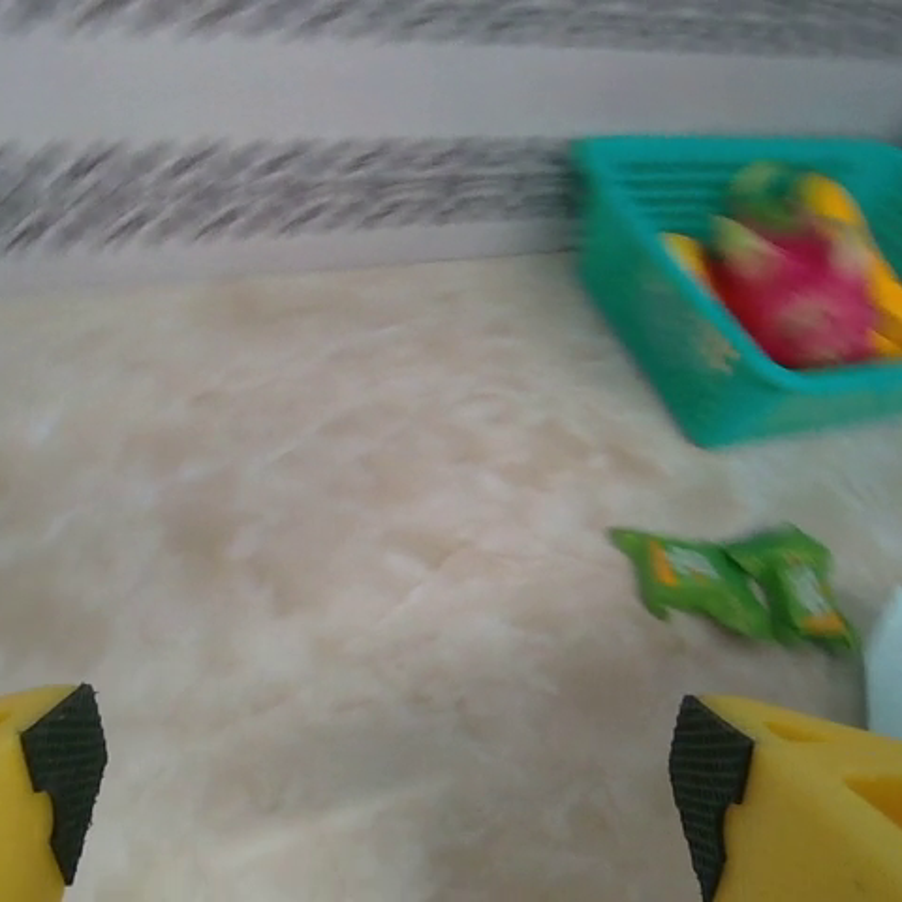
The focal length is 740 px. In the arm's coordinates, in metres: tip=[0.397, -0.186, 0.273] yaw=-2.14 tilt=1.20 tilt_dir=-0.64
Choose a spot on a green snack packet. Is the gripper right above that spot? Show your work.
Green snack packet: at (692, 577)
Spot straight below the gripper: below the image
Error right in the image ≈ 0.216 m
Error up in the image ≈ 0.194 m
Image right, in the arm's axes = (cos(yaw), sin(yaw)) = (cos(-2.14), sin(-2.14)) = (-0.539, -0.842)
Image up, in the arm's axes = (-sin(yaw), cos(yaw)) = (0.842, -0.539)
Move = error right * image right + error up * image up = 0.216 * (-0.539, -0.842) + 0.194 * (0.842, -0.539) = (0.047, -0.286) m
Target = tip + move = (0.397, -0.186) + (0.047, -0.286) = (0.444, -0.472) m
Distance to move = sqrt(0.047^2 + (-0.286)^2) = 0.290 m
Lined up (within 0.02 m)? 0.290 >= 0.02, so no
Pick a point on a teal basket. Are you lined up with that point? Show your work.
Teal basket: at (726, 403)
Spot straight below the gripper: below the image
Error right in the image ≈ 0.250 m
Error up in the image ≈ 0.302 m
Image right, in the arm's axes = (cos(yaw), sin(yaw)) = (cos(-2.14), sin(-2.14)) = (-0.539, -0.842)
Image up, in the arm's axes = (-sin(yaw), cos(yaw)) = (0.842, -0.539)
Move = error right * image right + error up * image up = 0.250 * (-0.539, -0.842) + 0.302 * (0.842, -0.539) = (0.120, -0.373) m
Target = tip + move = (0.397, -0.186) + (0.120, -0.373) = (0.517, -0.559) m
Distance to move = sqrt(0.120^2 + (-0.373)^2) = 0.392 m
Lined up (within 0.02 m)? 0.392 >= 0.02, so no
